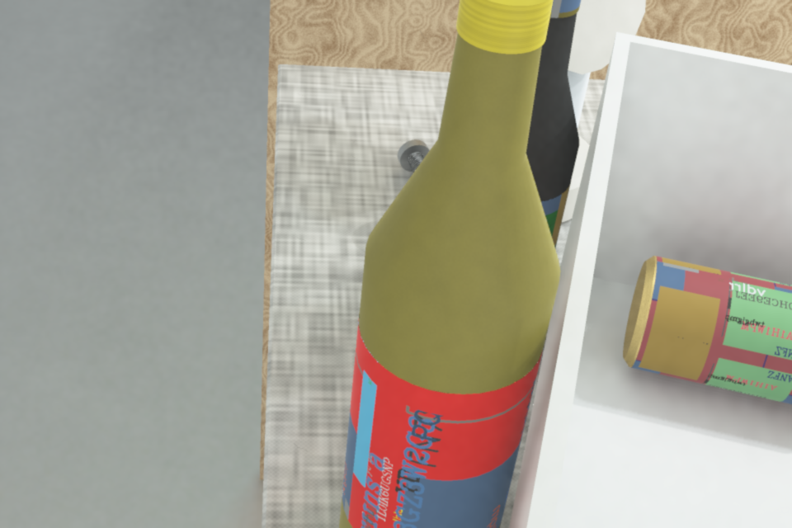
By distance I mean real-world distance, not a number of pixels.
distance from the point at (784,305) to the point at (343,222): 28.6 cm
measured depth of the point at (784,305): 62.0 cm
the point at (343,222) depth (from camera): 75.2 cm
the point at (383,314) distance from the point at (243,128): 180.7 cm
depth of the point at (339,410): 62.2 cm
